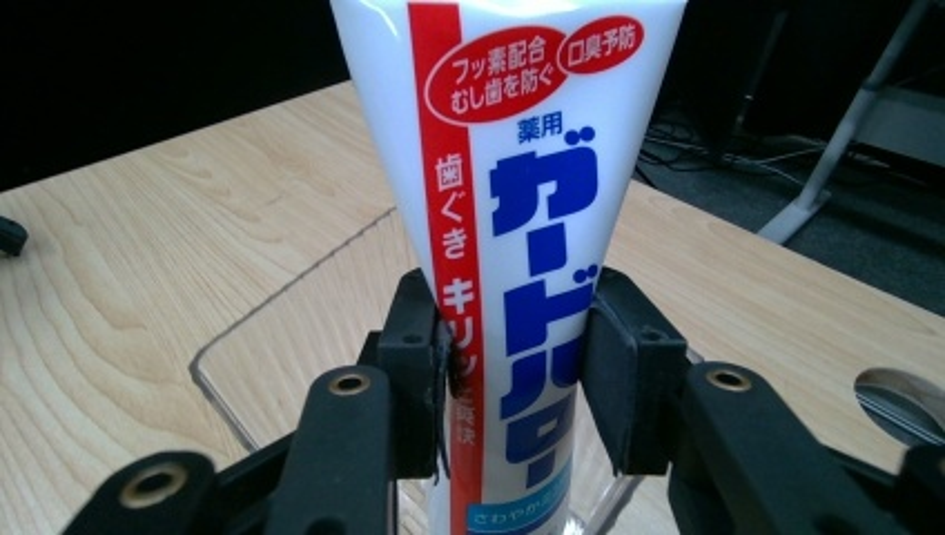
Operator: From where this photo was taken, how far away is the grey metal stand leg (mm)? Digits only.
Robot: 1384
